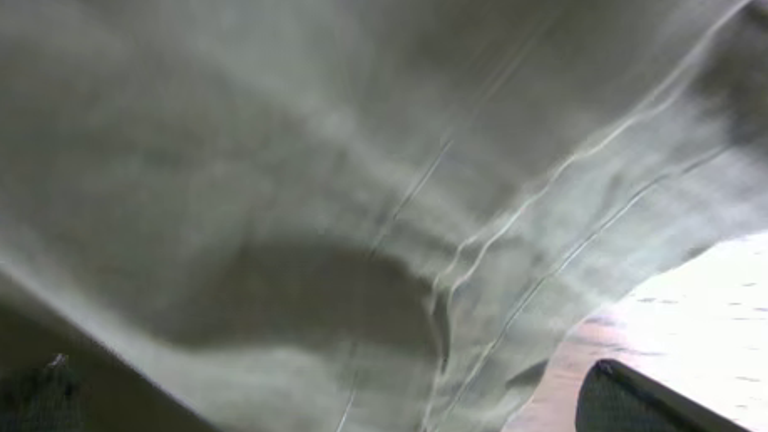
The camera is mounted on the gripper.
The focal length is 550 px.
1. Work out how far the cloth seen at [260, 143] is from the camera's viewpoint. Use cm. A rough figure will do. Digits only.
13
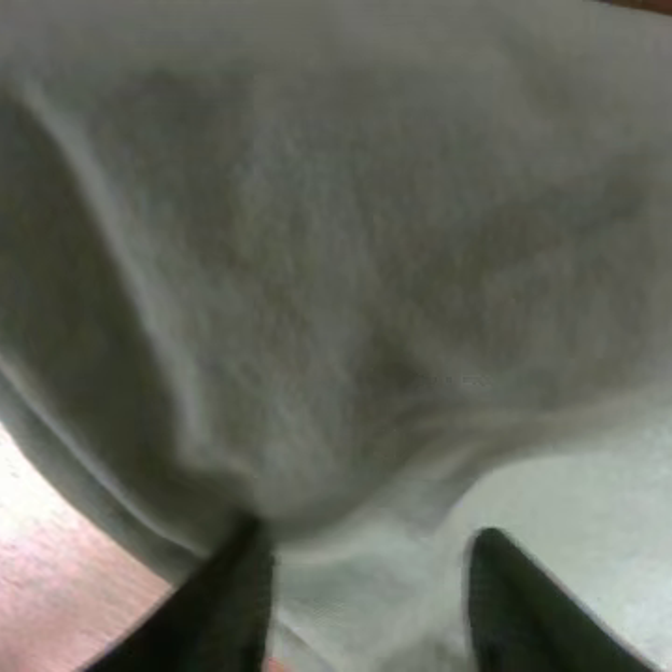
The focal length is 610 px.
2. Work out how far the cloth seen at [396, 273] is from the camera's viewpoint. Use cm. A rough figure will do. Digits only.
21
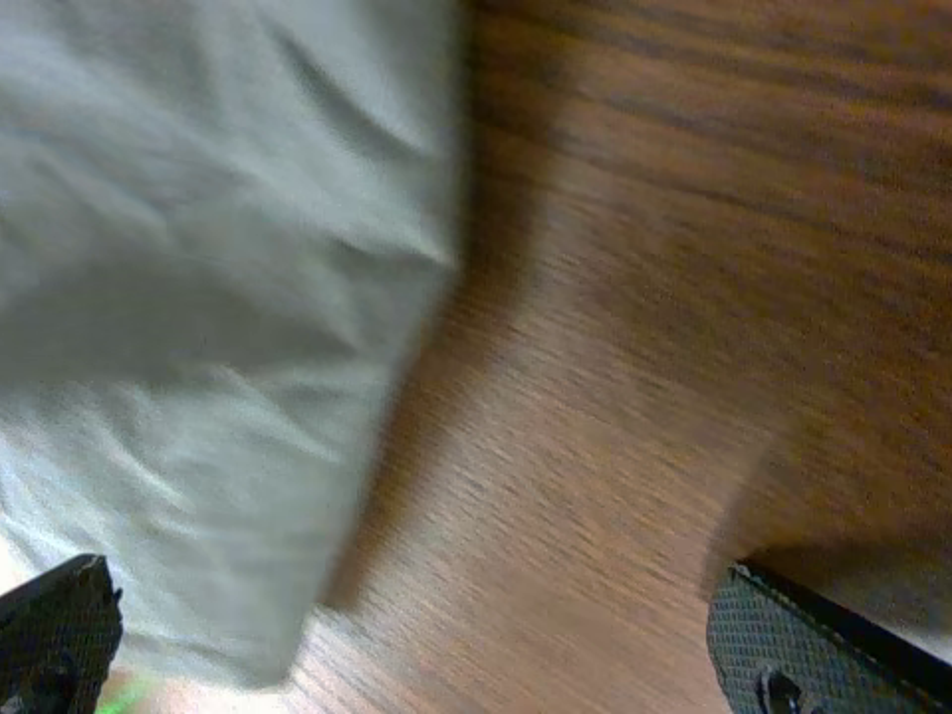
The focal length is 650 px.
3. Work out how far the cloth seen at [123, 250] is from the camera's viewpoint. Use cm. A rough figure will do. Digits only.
14
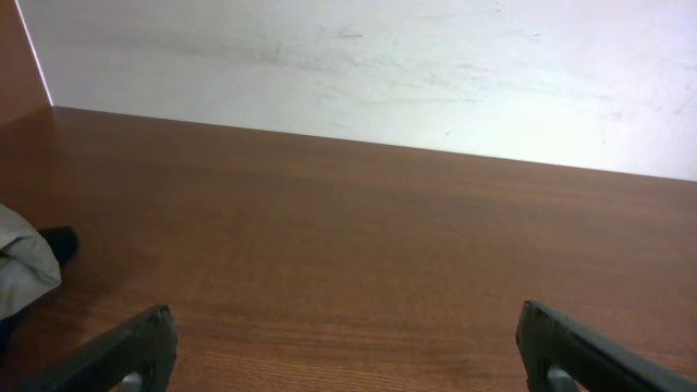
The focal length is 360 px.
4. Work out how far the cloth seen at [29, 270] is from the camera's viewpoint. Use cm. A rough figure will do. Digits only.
25
